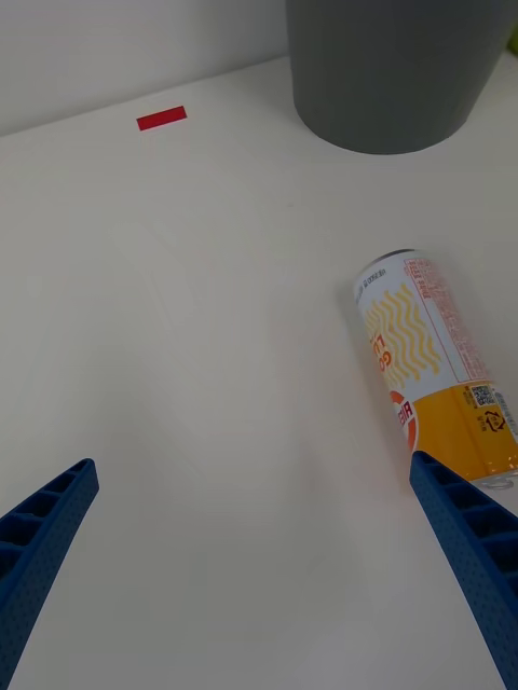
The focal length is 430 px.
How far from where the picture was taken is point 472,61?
0.288 meters

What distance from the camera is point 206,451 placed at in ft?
0.840

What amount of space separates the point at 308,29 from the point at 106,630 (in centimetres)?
39.8

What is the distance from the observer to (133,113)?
0.405m

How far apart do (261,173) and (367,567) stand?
0.301m

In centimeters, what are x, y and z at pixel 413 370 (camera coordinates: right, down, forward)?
(8.2, 1.2, 22.1)

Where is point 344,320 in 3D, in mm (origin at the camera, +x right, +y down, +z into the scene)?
(59, -18, 287)

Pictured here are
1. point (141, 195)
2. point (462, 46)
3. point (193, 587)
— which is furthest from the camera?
point (141, 195)

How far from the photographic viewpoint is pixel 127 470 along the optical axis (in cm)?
25.5

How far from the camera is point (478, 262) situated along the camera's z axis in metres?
0.297

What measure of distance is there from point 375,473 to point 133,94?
1.358 ft

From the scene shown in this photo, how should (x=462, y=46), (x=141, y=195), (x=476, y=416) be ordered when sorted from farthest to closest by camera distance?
(x=141, y=195) > (x=462, y=46) > (x=476, y=416)

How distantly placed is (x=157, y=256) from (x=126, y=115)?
0.177 m

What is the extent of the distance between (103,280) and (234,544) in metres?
0.210

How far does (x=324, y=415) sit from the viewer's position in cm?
25.9

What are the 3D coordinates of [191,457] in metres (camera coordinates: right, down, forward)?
(-0.040, 0.067, 0.255)

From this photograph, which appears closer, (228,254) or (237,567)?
(237,567)

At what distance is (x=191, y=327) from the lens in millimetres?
295

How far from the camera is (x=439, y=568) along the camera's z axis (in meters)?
0.219

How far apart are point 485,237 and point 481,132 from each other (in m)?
0.117

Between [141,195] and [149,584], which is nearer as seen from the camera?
[149,584]

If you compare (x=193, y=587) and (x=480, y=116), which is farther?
(x=480, y=116)

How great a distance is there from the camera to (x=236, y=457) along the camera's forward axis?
0.253 metres
